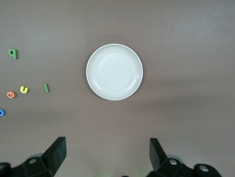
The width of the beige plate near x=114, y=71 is 7.8 in.
